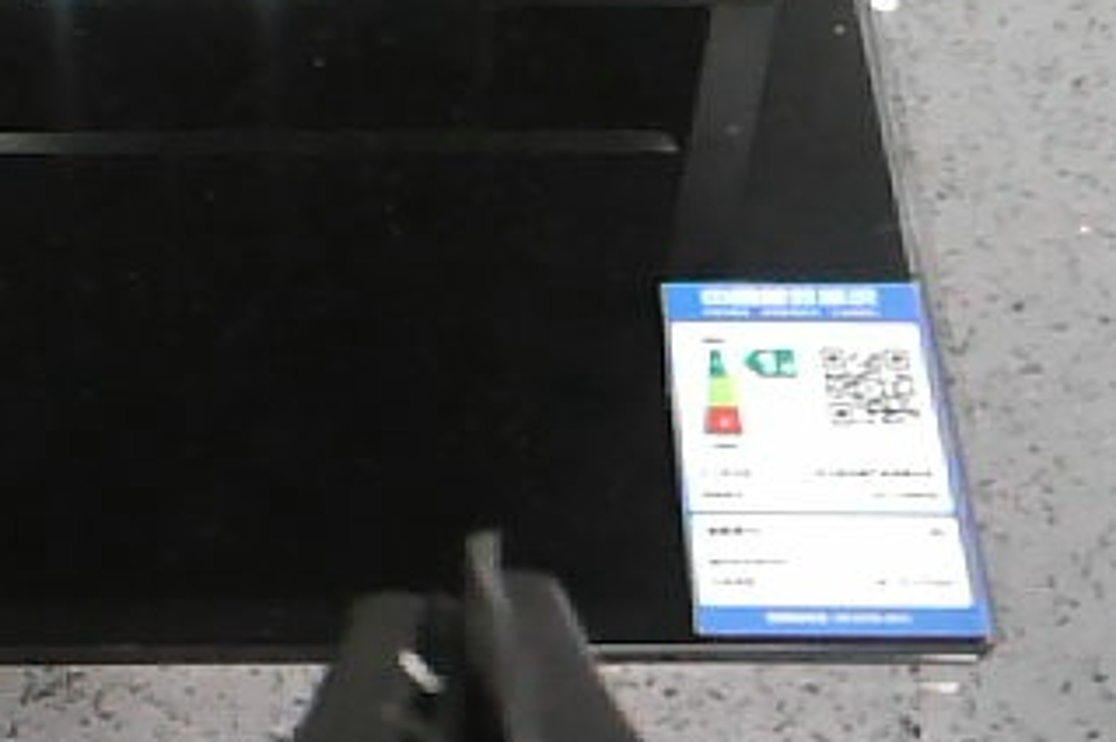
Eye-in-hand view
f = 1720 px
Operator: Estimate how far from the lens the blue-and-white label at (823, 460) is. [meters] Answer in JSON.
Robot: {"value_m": 0.287}
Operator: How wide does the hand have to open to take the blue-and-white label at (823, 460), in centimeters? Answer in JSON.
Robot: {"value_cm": 4.7}
